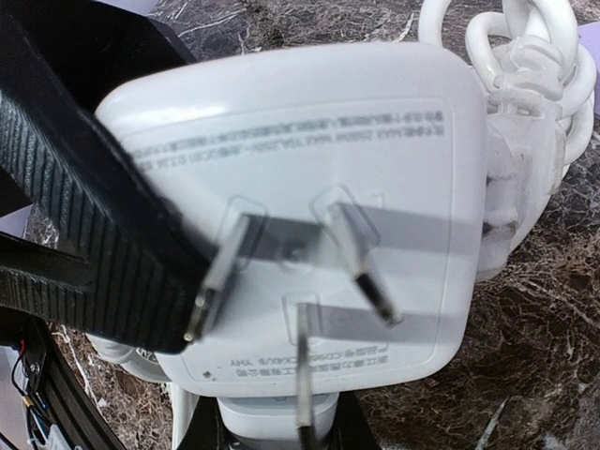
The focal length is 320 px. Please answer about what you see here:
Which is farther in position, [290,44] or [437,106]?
[290,44]

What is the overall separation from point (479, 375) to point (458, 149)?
136mm

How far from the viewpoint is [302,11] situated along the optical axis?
0.258 m

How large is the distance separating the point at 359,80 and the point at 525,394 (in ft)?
0.524

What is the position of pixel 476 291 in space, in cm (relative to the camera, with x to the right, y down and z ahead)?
(9.0, 3.2, 13.6)

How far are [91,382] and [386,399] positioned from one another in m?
0.250

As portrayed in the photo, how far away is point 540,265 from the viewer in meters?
0.125

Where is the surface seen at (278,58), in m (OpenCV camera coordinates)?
(-0.001, -0.019, 0.034)

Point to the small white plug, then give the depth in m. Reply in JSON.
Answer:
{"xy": [266, 416], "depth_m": 0.056}

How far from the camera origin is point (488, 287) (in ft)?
0.439

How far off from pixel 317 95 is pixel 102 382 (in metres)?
0.290

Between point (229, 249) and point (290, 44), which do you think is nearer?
point (229, 249)

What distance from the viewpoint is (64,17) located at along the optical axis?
0.060 m

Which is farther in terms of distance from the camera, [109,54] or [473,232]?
[109,54]

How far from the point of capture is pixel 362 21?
223 mm

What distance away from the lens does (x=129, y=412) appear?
7.0 cm

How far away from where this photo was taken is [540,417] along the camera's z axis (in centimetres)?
10.1

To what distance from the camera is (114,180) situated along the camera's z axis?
0.034 metres
